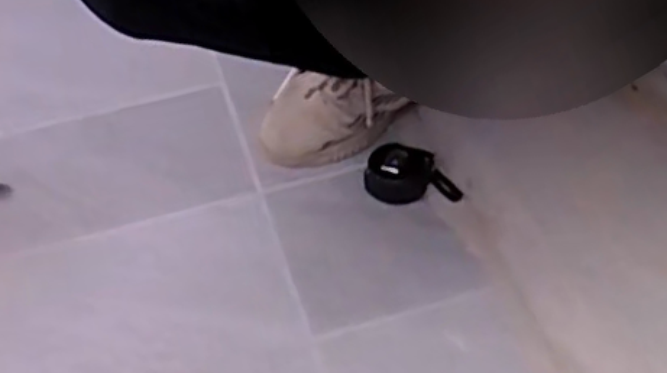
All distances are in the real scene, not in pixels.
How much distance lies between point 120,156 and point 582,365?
0.544m

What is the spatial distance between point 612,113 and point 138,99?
0.534 metres

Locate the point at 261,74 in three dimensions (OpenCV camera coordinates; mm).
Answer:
(-86, -134, 999)

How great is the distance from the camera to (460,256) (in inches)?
31.09

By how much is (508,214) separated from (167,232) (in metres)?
0.340

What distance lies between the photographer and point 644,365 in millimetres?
684

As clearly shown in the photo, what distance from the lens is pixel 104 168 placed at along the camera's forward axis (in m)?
0.931

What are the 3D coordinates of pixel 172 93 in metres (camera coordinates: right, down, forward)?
(-0.189, -0.110, 0.985)

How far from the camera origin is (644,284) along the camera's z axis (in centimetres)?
73.7

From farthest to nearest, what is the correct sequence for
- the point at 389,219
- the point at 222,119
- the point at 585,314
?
the point at 222,119, the point at 389,219, the point at 585,314

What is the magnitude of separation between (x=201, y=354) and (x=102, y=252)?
159 millimetres

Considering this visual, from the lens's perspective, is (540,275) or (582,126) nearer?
(540,275)

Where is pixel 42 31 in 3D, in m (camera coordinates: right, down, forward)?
(-0.353, -0.189, 1.018)

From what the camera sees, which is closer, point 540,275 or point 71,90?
point 540,275

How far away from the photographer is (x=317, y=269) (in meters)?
0.797

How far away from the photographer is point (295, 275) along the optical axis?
0.794 m

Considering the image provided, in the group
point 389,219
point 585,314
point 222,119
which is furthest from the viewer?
point 222,119

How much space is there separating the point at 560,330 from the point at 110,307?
0.412 m

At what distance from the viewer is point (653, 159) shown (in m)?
0.839

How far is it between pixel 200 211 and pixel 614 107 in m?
0.452

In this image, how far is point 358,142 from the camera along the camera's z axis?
2.961ft

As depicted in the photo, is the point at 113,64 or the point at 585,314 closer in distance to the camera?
the point at 585,314

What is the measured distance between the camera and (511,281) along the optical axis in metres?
0.765
